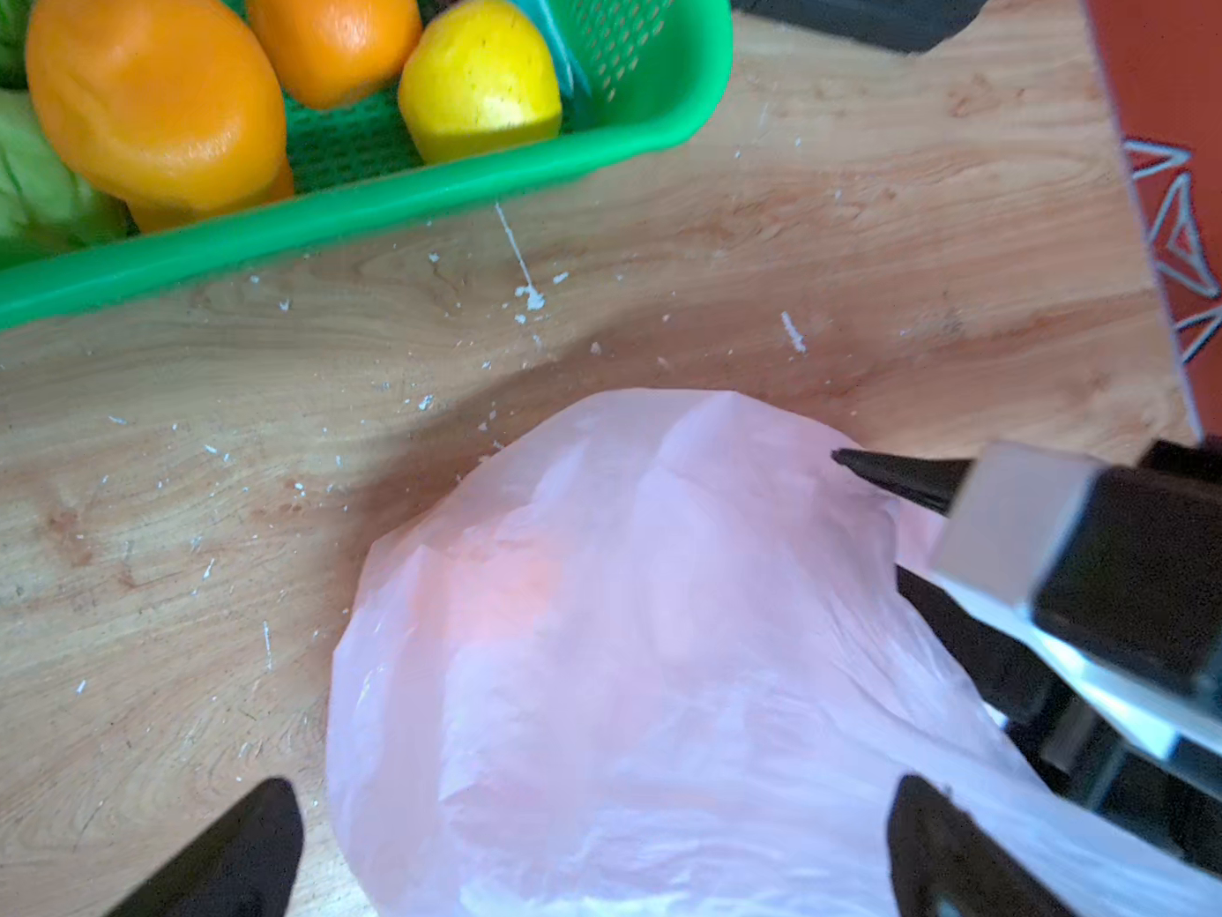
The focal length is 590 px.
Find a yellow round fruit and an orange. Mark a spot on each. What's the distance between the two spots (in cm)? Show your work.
Yellow round fruit: pixel (479, 80), depth ≈ 26.1 cm
Orange: pixel (160, 113), depth ≈ 19.6 cm
Offset across the image ≈ 10.6 cm
Depth offset = 26.1 - 19.6 = 6.5 cm
Total distance = √(offset across the image² + depth offset²) = √(10.6² + 6.5²) = 12.4 cm
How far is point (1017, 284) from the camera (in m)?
0.458
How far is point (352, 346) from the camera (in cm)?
30.8
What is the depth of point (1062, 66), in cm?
49.7
